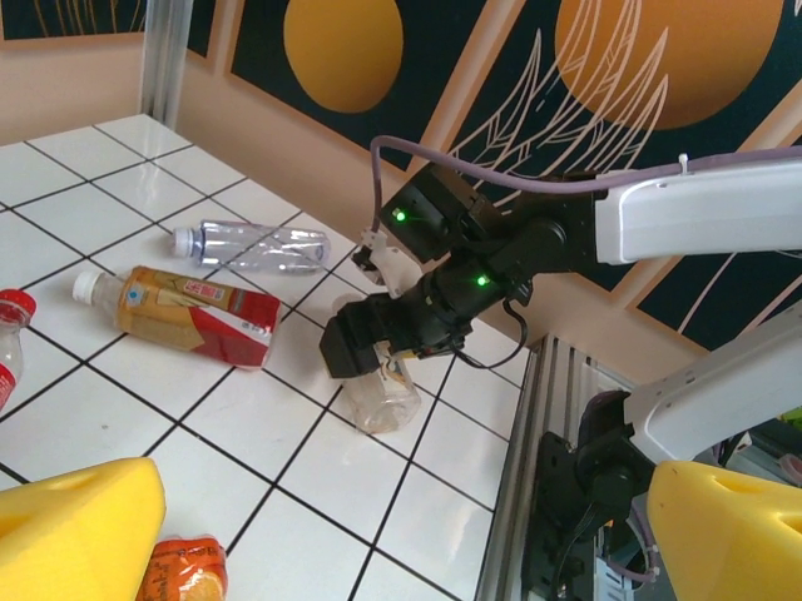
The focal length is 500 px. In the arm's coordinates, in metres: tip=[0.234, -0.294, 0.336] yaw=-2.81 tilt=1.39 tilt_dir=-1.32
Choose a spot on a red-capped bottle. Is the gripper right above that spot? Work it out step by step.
Red-capped bottle: at (18, 306)
Where the gripper would land: below the picture
Error right in the picture ≈ -0.224 m
Error up in the picture ≈ 0.263 m
Picture right, in the arm's axes = (cos(yaw), sin(yaw)) = (cos(-2.81), sin(-2.81)) = (-0.946, -0.326)
Picture up, in the arm's axes = (-sin(yaw), cos(yaw)) = (0.326, -0.946)
Move = error right × picture right + error up × picture up = -0.224 × (-0.946, -0.326) + 0.263 × (0.326, -0.946) = (0.298, -0.176) m
Goal = tip + move = (0.234, -0.294) + (0.298, -0.176) = (0.532, -0.470) m
Distance to move = √(0.298² + (-0.176)²) = 0.346 m
Lined up (within 0.02 m)? 0.346 ≥ 0.02, so no
